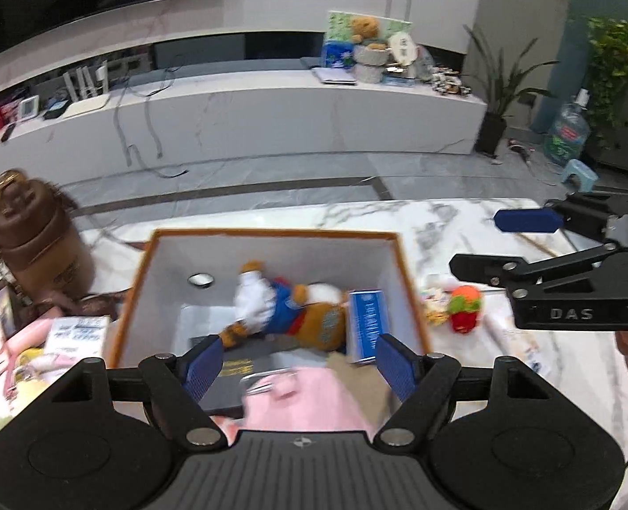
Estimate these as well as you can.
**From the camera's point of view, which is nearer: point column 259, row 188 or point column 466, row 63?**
point column 259, row 188

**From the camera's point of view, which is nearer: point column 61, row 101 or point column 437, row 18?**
point column 61, row 101

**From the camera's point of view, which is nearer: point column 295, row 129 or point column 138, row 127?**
point column 138, row 127

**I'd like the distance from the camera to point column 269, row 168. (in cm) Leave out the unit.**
126.4

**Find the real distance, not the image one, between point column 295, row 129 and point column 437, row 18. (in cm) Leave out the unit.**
91.9

